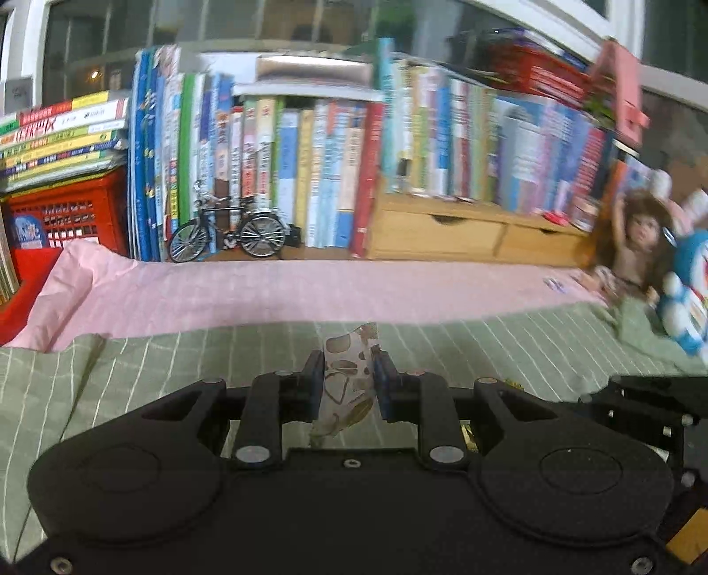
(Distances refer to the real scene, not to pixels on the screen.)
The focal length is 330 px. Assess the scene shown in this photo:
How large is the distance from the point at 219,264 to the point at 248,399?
38.2 centimetres

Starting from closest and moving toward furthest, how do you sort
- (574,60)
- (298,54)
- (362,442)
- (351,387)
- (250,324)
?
1. (351,387)
2. (362,442)
3. (250,324)
4. (298,54)
5. (574,60)

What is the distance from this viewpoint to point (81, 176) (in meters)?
0.30

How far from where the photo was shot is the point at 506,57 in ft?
1.54

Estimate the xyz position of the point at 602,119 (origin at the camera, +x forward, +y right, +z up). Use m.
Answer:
(0.510, 0.558, 0.354)

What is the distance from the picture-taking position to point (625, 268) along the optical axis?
48.2 cm

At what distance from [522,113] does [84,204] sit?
68.1 centimetres

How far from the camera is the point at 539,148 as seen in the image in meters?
0.48

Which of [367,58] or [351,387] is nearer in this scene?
[351,387]

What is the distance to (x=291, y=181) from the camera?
463 mm

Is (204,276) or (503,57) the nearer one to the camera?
(204,276)

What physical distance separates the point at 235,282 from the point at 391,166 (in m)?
0.29

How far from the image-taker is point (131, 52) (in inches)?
17.87

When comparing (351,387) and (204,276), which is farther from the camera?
(204,276)

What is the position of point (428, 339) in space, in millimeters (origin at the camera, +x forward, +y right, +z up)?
(358, 85, -67)

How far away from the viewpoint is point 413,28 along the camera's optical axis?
1.831 ft

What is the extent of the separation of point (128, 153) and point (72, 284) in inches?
7.07

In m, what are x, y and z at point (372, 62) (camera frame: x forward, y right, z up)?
(0.402, 0.030, 0.312)

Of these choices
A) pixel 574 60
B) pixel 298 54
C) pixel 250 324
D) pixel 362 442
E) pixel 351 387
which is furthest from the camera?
pixel 574 60

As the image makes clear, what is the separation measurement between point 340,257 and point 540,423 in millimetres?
446

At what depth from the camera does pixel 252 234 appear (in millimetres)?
452

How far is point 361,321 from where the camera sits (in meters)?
0.37

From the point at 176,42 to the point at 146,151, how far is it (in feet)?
1.21
